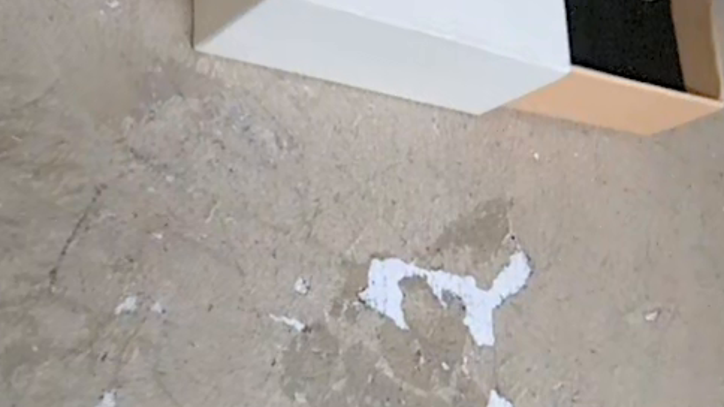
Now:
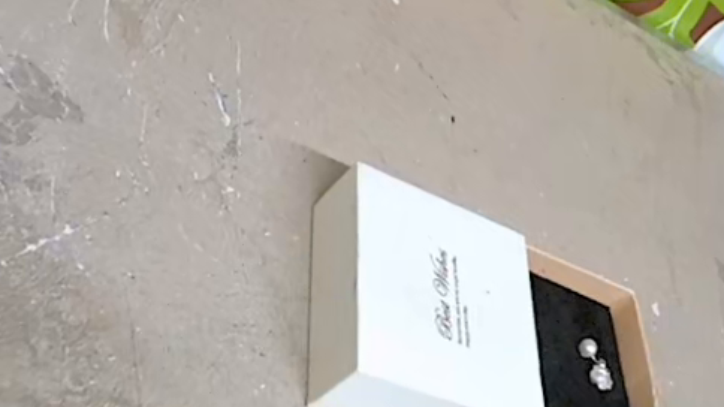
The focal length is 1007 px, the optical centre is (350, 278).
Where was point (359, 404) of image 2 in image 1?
[281, 44]
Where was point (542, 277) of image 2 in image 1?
out of view
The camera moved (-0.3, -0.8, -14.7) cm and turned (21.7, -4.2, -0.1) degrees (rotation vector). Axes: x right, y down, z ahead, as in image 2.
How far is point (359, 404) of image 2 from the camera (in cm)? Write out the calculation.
In image 1: (281, 44)
Lens distortion: small, but non-square pixels can throw off triangulation
Depth ≈ 38.1 cm
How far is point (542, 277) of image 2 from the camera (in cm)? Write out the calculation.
In image 1: out of view, so can't triangulate
Depth ≈ 47.1 cm
